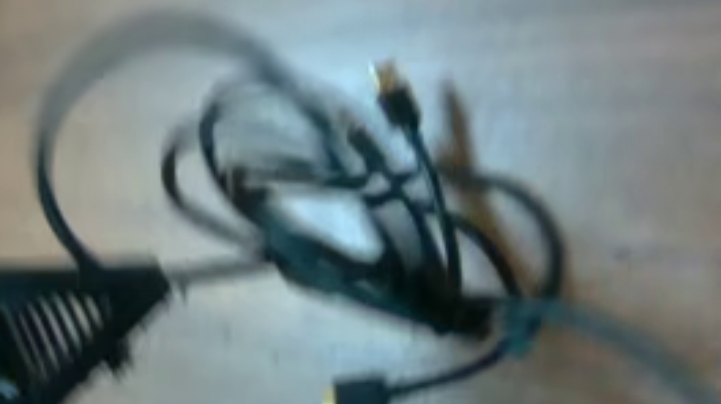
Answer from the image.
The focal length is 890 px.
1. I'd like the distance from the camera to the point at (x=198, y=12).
I'd say 534 mm.
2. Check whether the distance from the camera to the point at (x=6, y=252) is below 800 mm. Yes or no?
yes
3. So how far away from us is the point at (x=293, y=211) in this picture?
It's 460 mm away.
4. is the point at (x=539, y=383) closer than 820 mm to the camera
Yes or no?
yes
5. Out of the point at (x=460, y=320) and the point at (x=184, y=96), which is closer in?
It's the point at (x=460, y=320).
